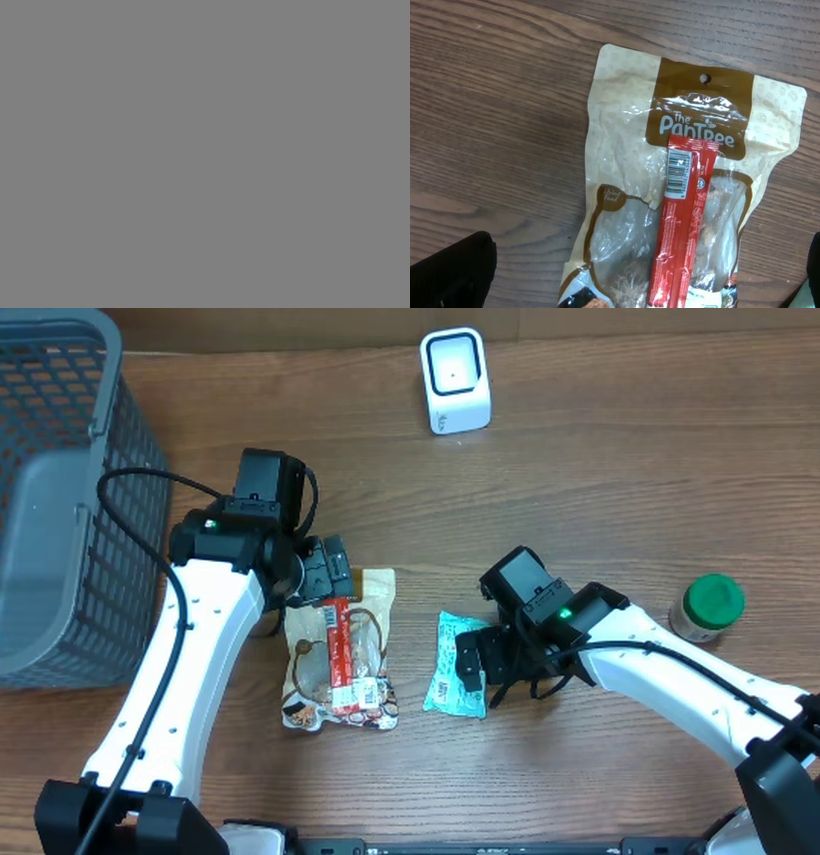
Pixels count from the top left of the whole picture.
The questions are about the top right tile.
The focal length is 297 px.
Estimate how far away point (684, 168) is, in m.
0.20
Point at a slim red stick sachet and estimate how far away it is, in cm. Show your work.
Location: (681, 226)
Endpoints: (660, 220), (700, 227)
Span in the image = √((700 - 660)² + (227 - 220)²) = 41 px
Real span ≈ 2.8 cm
Depth = focal length · real span / span in the image = 297 · 2.8 / 41 = 20.3 cm
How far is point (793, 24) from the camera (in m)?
0.21
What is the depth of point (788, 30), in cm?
21.0
